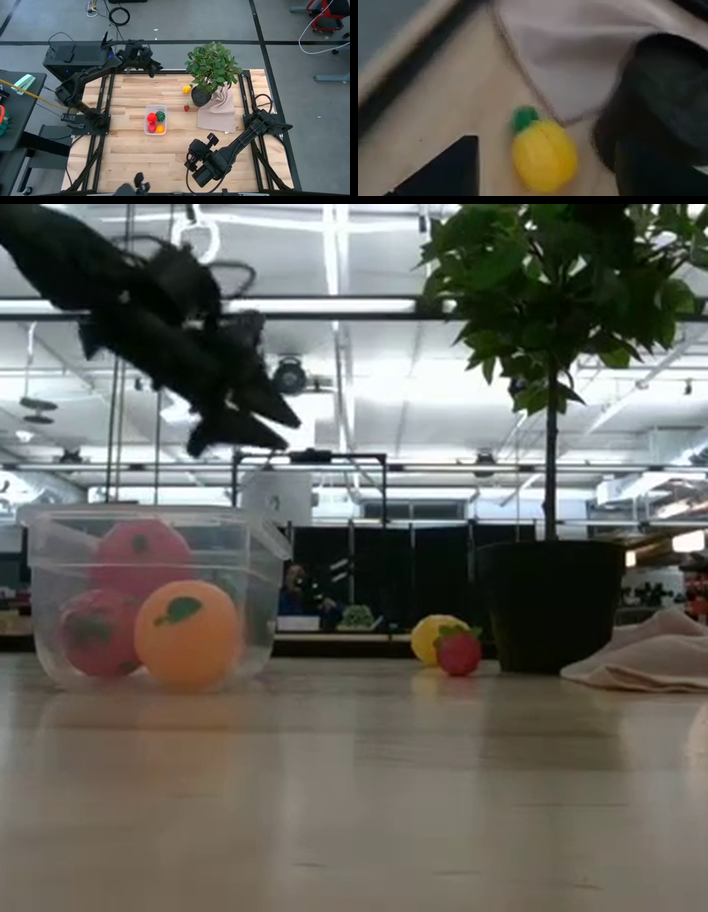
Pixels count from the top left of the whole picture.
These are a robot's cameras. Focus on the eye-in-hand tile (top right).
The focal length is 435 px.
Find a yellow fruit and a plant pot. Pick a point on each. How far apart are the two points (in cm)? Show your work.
Yellow fruit: at (544, 156), depth ≈ 33.6 cm
Plant pot: at (675, 110), depth ≈ 34.3 cm
Difference across the image ≈ 11.1 cm
Depth difference = 34.3 − 33.6 = 0.7 cm
Total distance = √(difference across the image² + depth difference²) = √(11.1² + 0.7²) = 11.1 cm
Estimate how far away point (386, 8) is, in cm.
153.6
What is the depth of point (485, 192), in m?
0.341
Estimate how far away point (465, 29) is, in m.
0.436
